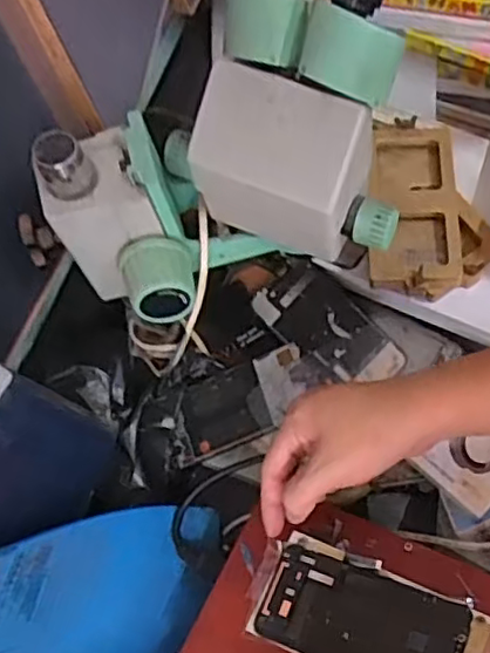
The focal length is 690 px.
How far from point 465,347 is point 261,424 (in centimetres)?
20.3

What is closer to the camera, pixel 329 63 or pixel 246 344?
pixel 329 63

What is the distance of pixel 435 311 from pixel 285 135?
0.209 m

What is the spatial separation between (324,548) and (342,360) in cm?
20.2

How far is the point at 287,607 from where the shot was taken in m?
0.456

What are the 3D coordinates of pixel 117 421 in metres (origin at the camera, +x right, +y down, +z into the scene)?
(-0.112, 0.091, 0.646)

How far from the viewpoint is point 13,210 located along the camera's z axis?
65.6cm

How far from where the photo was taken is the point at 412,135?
2.196 feet

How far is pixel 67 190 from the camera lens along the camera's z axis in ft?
1.731

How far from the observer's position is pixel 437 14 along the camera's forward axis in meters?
0.711

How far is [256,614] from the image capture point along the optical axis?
0.462m

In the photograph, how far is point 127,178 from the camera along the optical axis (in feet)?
1.730

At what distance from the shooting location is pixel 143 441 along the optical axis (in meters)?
0.646

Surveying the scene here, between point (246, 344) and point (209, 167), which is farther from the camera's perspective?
point (246, 344)

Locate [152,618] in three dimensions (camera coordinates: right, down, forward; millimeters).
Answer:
(-80, 249, 569)

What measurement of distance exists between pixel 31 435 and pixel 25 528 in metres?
0.072

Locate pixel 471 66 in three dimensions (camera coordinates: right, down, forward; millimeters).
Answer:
(226, -245, 729)

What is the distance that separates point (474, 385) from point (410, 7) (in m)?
0.438

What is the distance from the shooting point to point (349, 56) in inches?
19.13
